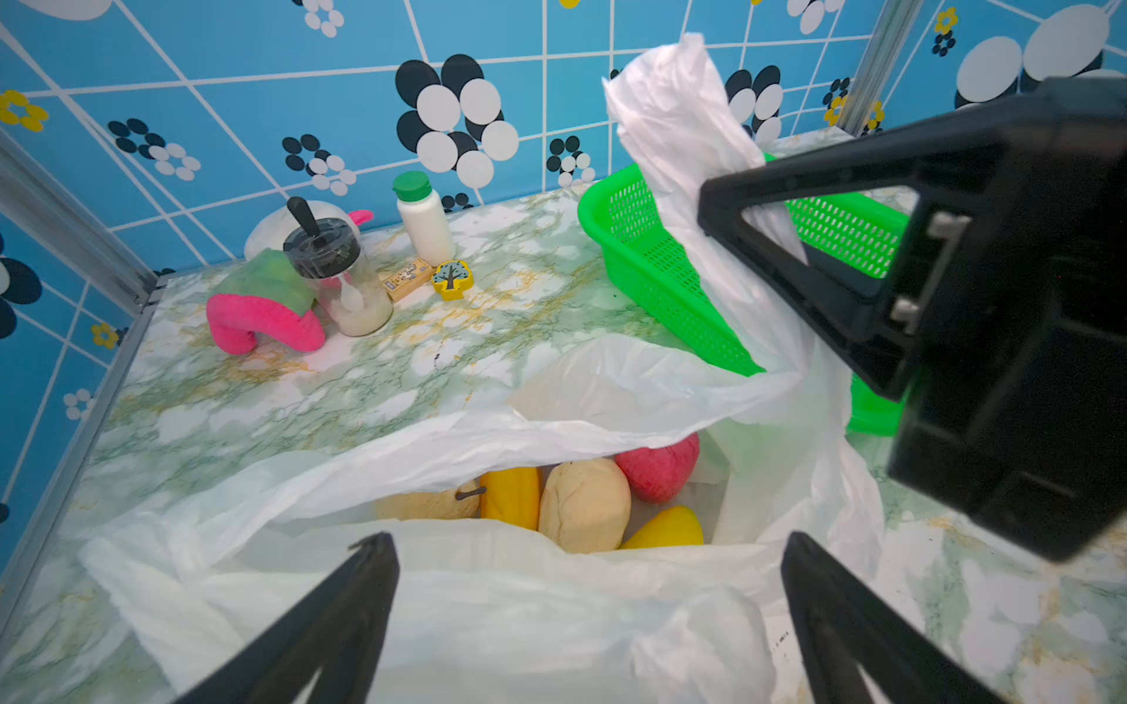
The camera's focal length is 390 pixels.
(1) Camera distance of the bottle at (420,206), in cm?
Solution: Around 46.6 centimetres.
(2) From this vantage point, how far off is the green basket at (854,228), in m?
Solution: Around 0.445 metres.
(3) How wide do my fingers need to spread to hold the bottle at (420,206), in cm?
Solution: Around 5.0 centimetres.
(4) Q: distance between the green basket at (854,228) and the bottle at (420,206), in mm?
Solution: Around 499 millimetres.
